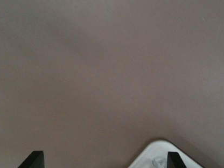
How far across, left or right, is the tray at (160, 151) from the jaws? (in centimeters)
9.2 centimeters to the right or so.
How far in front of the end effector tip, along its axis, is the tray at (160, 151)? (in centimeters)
Something like 24.0 centimeters.
